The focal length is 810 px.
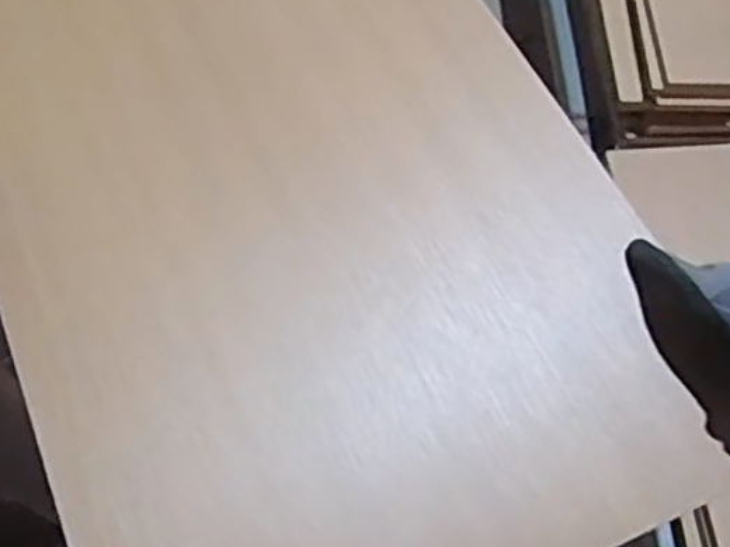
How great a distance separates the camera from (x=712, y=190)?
161.7cm

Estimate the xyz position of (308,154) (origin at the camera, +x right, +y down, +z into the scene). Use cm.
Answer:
(-5.2, -10.2, 70.1)

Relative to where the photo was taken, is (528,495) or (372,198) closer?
(528,495)

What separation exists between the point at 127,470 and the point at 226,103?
1.102 ft

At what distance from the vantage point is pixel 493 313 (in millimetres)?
655

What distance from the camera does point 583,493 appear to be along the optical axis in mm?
595

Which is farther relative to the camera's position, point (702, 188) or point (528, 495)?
point (702, 188)

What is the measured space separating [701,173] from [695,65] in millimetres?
206

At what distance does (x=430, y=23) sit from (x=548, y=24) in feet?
3.717

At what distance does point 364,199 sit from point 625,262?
0.222m

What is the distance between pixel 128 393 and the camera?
59.1cm

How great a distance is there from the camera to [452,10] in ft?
2.627

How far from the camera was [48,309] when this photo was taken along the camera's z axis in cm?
61.6

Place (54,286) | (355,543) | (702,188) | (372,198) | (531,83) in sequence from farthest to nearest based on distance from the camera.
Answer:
1. (702,188)
2. (531,83)
3. (372,198)
4. (54,286)
5. (355,543)

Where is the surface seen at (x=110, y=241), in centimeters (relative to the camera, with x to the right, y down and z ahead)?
(-20.9, -2.5, 64.5)

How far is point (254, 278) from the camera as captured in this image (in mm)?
644

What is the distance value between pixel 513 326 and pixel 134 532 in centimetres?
32.6

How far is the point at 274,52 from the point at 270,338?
29.4cm

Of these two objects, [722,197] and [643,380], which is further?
[722,197]

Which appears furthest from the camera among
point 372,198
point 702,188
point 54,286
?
point 702,188

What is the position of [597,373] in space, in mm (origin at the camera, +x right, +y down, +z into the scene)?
(176, 78, 639)

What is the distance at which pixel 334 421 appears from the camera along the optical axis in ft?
1.956

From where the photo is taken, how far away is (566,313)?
66.0 centimetres
